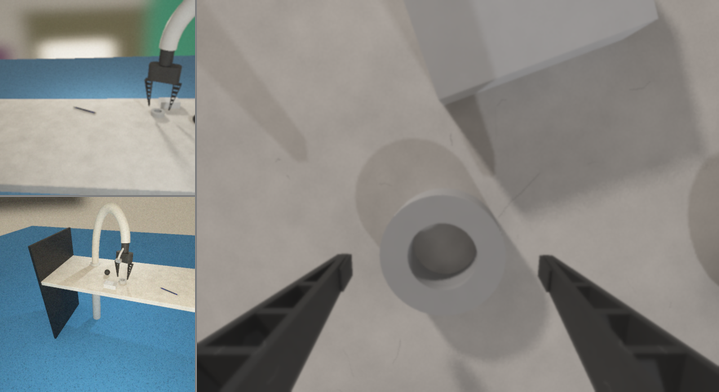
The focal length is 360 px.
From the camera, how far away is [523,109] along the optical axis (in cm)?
16.8

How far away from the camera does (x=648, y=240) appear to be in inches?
7.00

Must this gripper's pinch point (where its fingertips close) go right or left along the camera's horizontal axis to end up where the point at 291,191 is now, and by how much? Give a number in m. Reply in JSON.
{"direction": "left", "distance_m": 0.078}

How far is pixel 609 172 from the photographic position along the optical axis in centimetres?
17.2

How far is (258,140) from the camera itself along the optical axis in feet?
0.568

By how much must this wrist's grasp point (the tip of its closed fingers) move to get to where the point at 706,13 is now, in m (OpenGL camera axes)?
(0.116, 0.110, -0.011)

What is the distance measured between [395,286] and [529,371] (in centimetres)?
9.0

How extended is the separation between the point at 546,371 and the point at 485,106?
0.469 ft

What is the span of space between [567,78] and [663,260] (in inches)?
4.04

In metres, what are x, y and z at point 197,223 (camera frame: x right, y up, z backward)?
(-0.133, -0.014, -0.181)

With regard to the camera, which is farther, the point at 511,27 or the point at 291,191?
the point at 291,191

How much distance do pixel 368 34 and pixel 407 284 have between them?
11.6 centimetres

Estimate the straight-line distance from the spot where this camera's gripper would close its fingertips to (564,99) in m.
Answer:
0.094

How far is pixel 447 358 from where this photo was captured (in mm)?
192

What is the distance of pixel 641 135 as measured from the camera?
0.554ft

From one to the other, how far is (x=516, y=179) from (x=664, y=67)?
8.4cm

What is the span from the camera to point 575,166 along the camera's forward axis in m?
0.172

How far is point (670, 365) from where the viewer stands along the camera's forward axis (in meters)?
0.083

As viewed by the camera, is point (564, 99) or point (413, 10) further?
point (564, 99)

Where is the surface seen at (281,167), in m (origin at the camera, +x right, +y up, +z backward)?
(-0.087, 0.014, -0.175)

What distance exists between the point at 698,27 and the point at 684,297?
0.130 metres

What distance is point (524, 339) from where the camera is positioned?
0.620ft

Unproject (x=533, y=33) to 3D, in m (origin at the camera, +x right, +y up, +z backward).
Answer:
(0.028, 0.061, -0.133)

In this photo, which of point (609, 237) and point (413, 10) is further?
point (609, 237)
